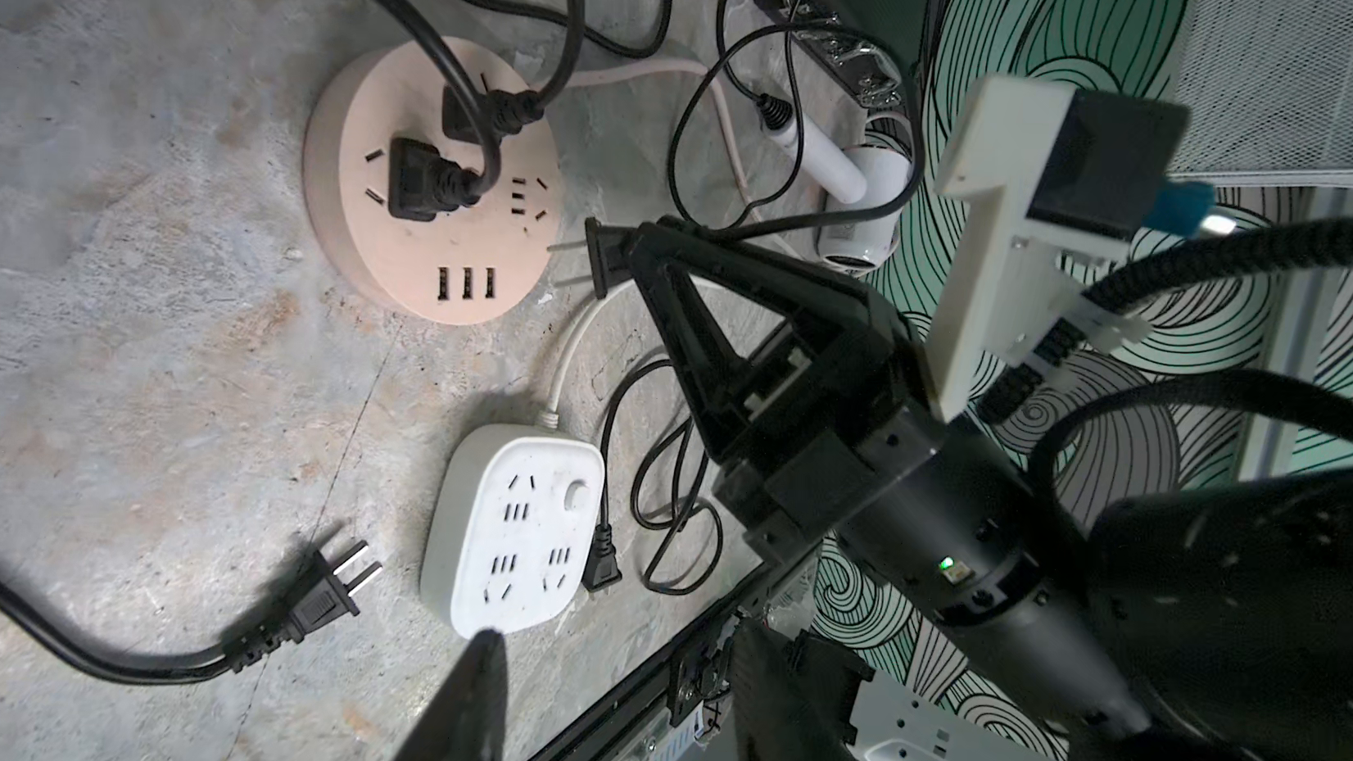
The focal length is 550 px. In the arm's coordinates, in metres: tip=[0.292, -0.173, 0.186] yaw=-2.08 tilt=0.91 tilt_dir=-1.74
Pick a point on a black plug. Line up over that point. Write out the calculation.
Black plug: at (315, 600)
Where the gripper would land: (252, 418)
Error right in the picture: about 0.010 m
Error up in the picture: about -0.072 m
Picture right, in the arm's axes = (cos(yaw), sin(yaw)) = (cos(-2.08), sin(-2.08)) = (-0.487, -0.873)
Picture up, in the arm's axes = (-sin(yaw), cos(yaw)) = (0.873, -0.487)
Move = error right * picture right + error up * picture up = 0.010 * (-0.487, -0.873) + (-0.072) * (0.873, -0.487) = (-0.068, 0.026) m
Target = tip + move = (0.292, -0.173) + (-0.068, 0.026) = (0.224, -0.147) m
Length of the move = sqrt((-0.068)^2 + 0.026^2) = 0.073 m
Lined up to begin with (within 0.02 m)? 0.073 >= 0.02, so no
